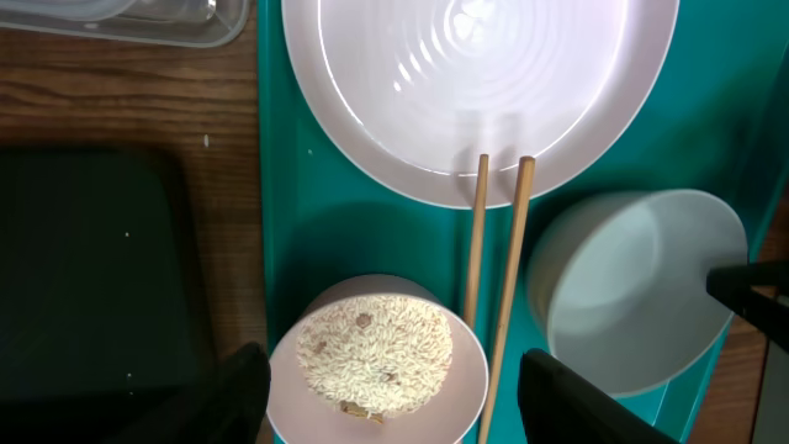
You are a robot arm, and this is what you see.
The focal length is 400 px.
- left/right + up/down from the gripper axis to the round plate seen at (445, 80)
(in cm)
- 2.6 cm to the right, 4.7 cm up
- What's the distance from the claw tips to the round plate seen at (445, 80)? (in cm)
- 15.6 cm
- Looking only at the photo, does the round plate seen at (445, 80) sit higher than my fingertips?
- yes
